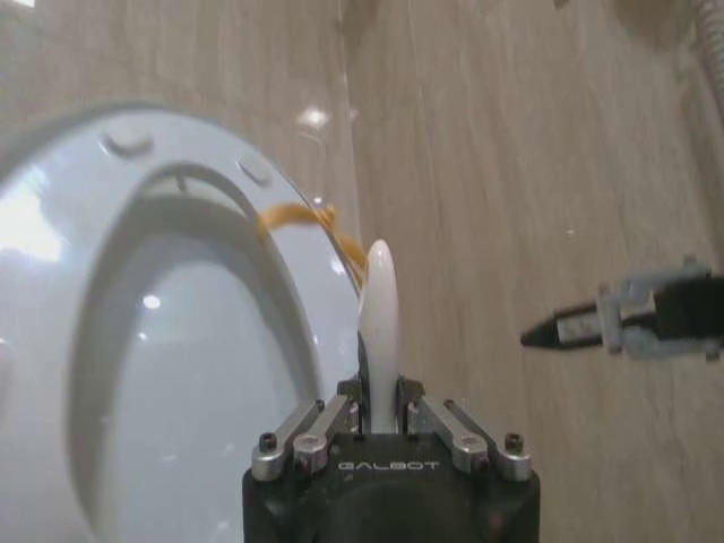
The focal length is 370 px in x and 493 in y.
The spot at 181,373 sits 0.361m from the camera.
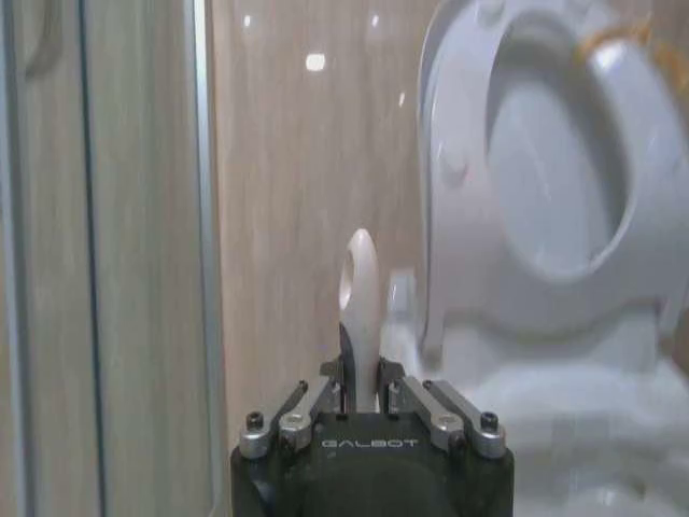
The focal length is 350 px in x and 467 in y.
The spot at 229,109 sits 0.762m from the camera.
